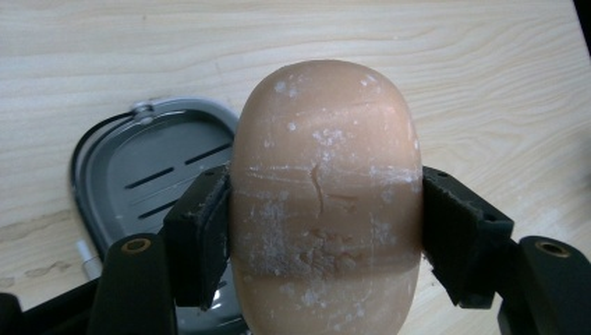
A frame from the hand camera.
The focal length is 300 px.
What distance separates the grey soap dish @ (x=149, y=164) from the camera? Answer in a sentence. Looking through the camera, the grey soap dish @ (x=149, y=164) is about 7.1 in away.
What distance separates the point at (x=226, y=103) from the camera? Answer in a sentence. Looking through the camera, the point at (x=226, y=103) is about 8.1 in away.
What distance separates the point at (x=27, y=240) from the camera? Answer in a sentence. Looking through the camera, the point at (x=27, y=240) is about 6.1 in away.
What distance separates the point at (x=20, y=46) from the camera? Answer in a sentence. Looking through the camera, the point at (x=20, y=46) is about 6.4 in away.
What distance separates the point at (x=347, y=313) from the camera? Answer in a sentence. Looking through the camera, the point at (x=347, y=313) is about 3.1 in away.
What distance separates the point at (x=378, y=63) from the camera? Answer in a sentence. Looking through the camera, the point at (x=378, y=63) is about 10.5 in away.
